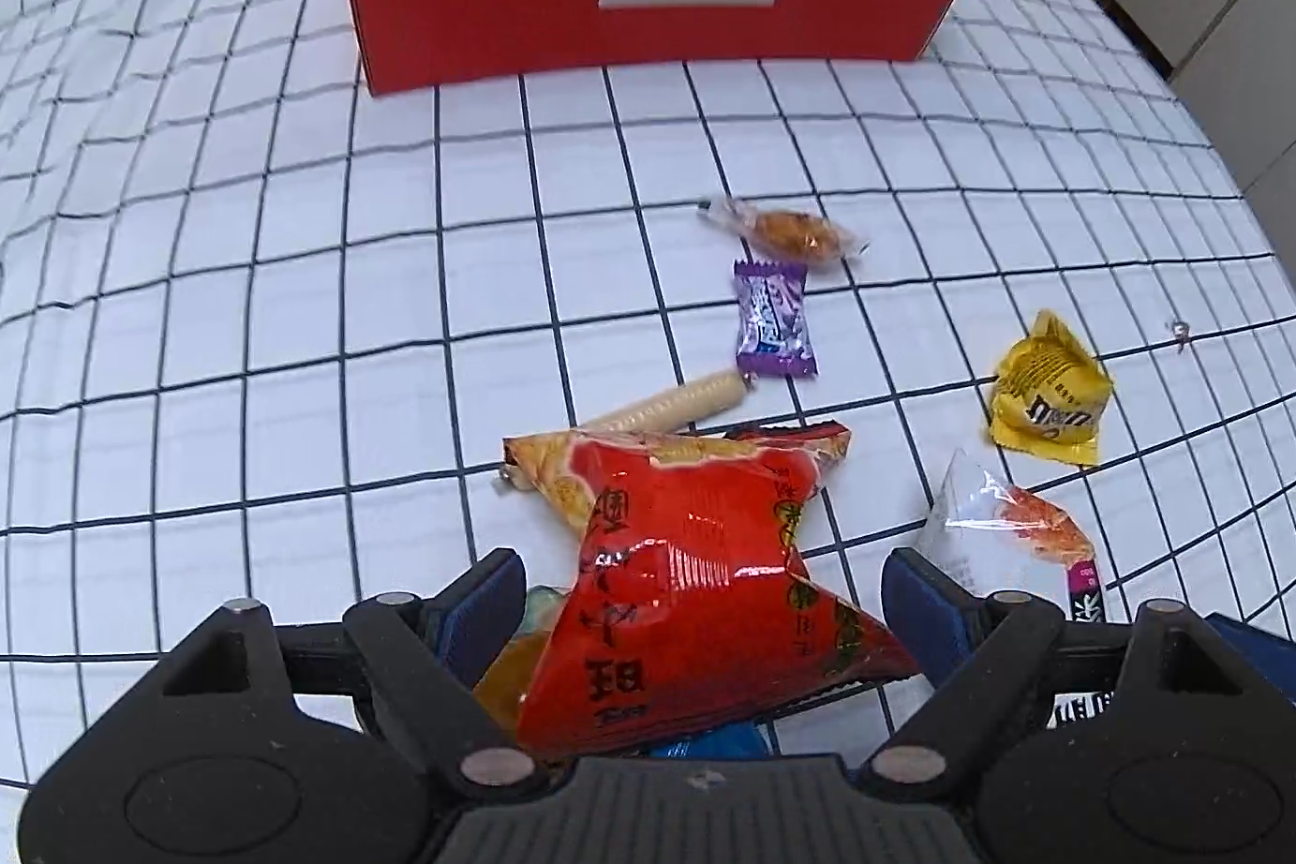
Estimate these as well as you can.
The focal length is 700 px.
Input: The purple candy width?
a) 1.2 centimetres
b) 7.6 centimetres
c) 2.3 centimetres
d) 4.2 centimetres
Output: c
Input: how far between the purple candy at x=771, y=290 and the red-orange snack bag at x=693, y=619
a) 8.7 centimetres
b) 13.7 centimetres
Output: b
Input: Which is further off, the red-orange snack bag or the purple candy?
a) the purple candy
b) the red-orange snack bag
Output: a
